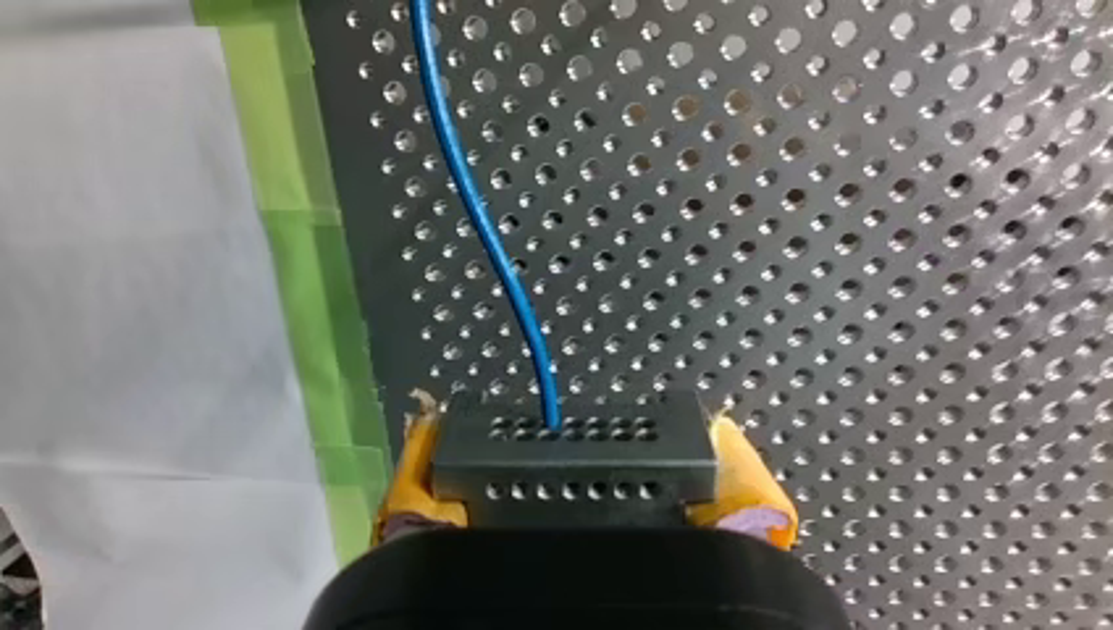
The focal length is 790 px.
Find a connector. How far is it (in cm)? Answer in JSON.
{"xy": [573, 455], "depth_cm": 12.0}
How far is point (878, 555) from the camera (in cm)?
37.7
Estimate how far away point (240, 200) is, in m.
0.373
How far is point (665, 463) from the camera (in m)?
0.118
